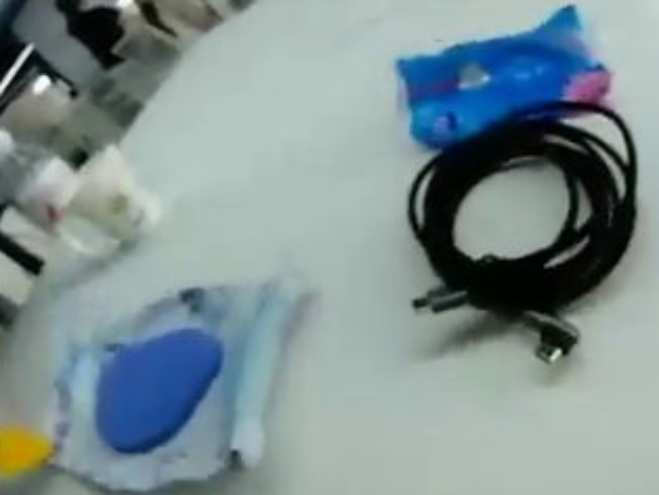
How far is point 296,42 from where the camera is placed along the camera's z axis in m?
0.53

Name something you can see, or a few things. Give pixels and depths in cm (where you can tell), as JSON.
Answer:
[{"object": "coiled black cable", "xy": [525, 227]}, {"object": "blue packet", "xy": [500, 76], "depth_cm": 24.3}, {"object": "bag", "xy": [242, 363], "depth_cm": 19.5}]

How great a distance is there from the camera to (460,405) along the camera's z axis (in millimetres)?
144

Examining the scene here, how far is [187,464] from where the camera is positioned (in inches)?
7.08

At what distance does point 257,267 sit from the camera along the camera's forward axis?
26.0cm

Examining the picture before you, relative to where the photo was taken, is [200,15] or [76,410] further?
[200,15]

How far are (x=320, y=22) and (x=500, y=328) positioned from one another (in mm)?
522

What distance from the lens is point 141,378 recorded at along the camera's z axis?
0.762ft

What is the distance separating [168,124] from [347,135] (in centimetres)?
42.0

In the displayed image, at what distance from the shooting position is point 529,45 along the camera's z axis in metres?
0.23

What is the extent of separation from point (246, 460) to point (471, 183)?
6.54 inches

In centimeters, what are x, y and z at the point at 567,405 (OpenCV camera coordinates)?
(8.0, 4.7, 12.4)

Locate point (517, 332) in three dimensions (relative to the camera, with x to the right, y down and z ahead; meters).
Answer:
(0.070, 0.028, 0.151)

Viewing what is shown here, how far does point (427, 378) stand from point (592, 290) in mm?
73

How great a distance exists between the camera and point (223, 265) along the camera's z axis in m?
0.28

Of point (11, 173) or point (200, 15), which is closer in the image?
point (11, 173)

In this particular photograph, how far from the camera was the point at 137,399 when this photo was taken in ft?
0.73

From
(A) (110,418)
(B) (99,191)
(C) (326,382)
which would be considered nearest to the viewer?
(C) (326,382)
